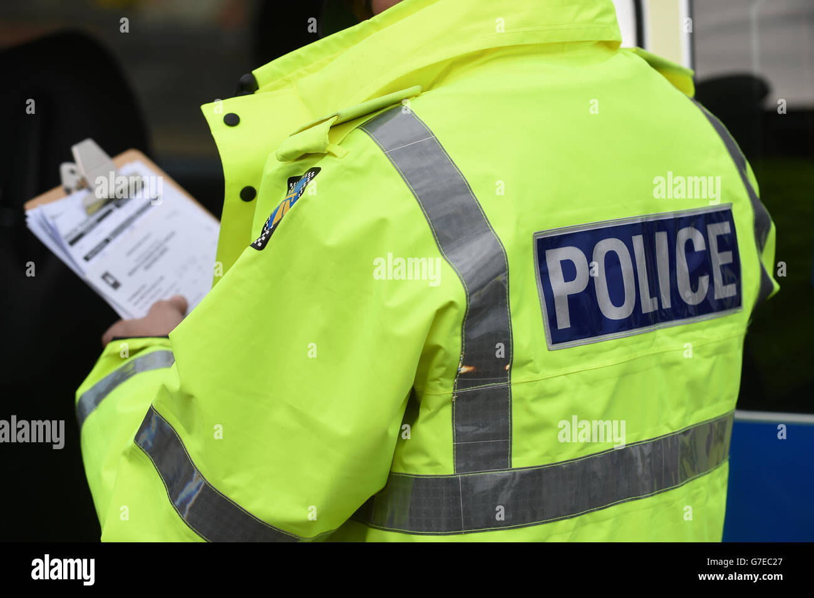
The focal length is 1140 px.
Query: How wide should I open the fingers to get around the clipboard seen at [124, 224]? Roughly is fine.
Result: Approx. 0.2 m
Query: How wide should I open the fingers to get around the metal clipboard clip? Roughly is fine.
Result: Approx. 0.1 m
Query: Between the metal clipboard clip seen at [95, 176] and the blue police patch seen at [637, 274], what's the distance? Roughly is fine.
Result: Approx. 0.8 m
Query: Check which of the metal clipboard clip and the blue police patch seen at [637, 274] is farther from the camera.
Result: The metal clipboard clip
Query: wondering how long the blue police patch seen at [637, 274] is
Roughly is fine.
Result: Approx. 0.2 m
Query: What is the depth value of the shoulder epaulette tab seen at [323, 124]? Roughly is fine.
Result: Approx. 1.0 m
